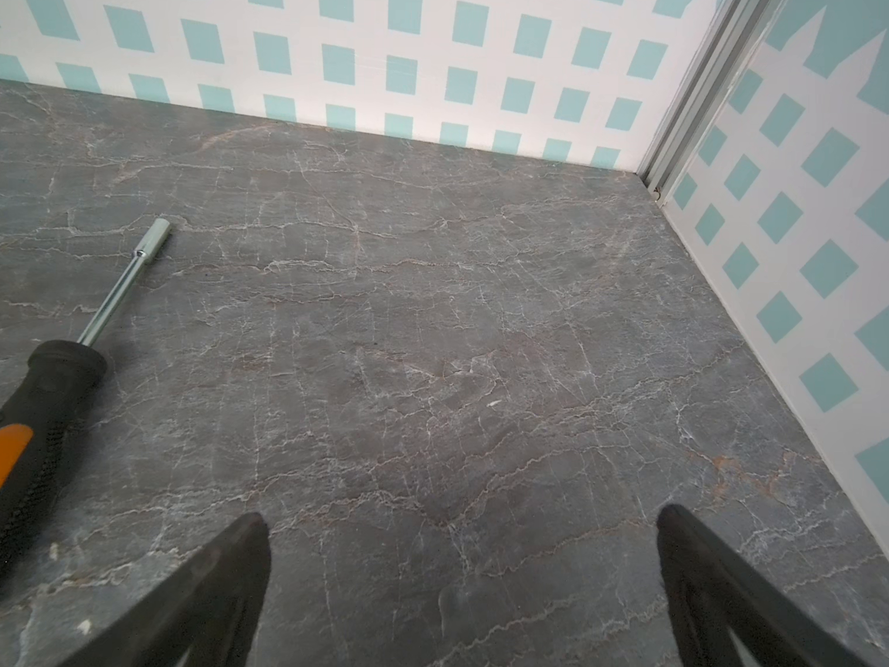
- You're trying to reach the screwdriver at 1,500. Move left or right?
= left
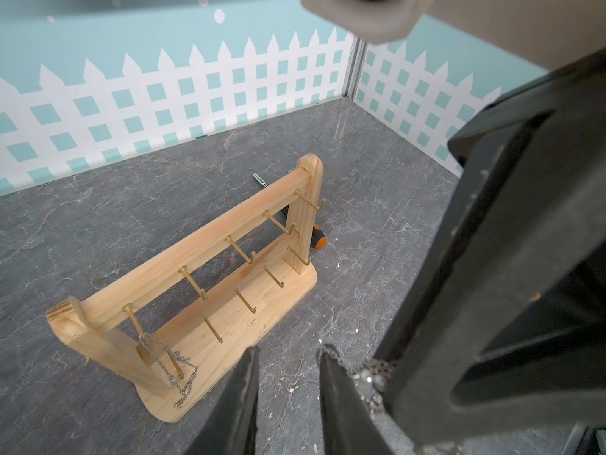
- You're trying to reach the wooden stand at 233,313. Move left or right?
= left
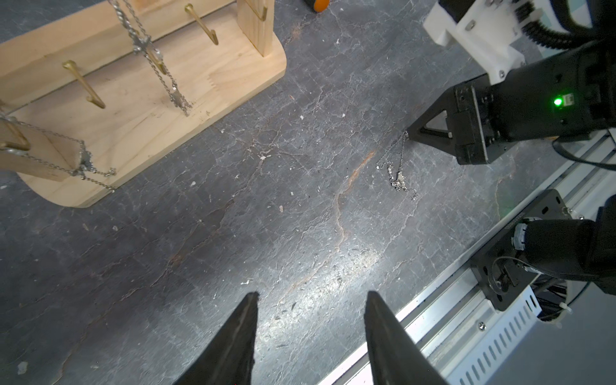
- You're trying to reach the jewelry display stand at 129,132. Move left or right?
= left
